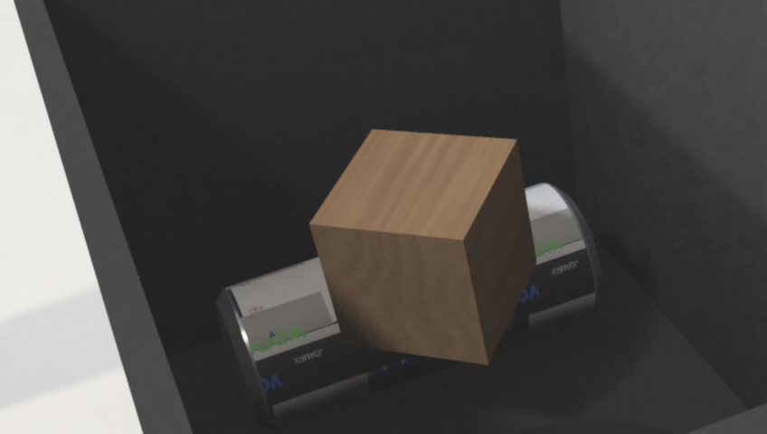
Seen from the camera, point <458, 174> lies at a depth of 42.8 cm.
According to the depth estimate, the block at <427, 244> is 40.9 cm from the camera.
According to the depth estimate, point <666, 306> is 51.3 cm from the camera.
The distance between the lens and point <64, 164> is 34.3 cm.
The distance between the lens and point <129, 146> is 49.0 cm.
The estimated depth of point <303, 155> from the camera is 51.6 cm.
